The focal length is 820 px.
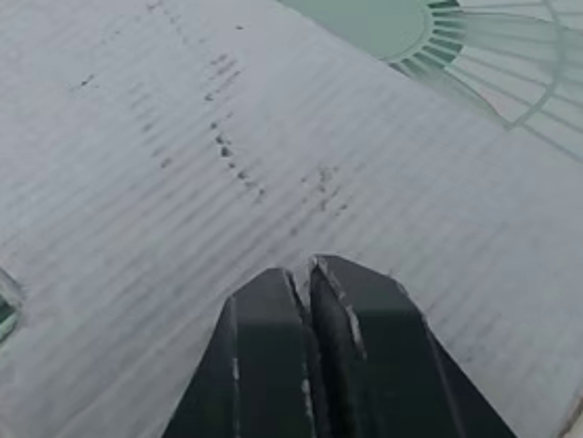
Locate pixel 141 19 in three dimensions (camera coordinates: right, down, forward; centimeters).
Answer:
(-2.6, -3.5, 14.3)

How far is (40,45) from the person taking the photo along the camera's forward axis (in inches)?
5.37

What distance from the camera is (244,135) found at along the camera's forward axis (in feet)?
0.414

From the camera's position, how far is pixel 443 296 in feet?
0.357

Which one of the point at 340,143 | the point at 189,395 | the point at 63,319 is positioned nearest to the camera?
the point at 189,395

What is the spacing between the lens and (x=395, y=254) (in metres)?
0.113

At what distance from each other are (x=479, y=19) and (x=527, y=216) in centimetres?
5.0

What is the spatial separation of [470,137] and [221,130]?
0.127 feet

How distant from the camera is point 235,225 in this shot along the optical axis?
0.114 m

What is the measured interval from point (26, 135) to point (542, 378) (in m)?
0.080

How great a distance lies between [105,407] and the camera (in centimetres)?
9.5

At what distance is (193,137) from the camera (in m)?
0.125

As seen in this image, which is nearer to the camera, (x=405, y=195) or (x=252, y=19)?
(x=405, y=195)

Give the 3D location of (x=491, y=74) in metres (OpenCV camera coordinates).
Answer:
(0.034, -0.025, 0.143)

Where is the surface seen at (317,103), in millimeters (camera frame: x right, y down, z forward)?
(4, -18, 132)

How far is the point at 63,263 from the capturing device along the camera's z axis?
0.108 metres

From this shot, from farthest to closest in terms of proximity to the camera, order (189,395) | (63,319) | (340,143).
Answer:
(340,143)
(63,319)
(189,395)

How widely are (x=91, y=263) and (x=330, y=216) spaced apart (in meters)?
0.034

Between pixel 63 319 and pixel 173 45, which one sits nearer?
pixel 63 319

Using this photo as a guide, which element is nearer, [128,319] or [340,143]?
[128,319]

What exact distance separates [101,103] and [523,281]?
68 mm

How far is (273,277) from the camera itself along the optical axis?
0.100 metres
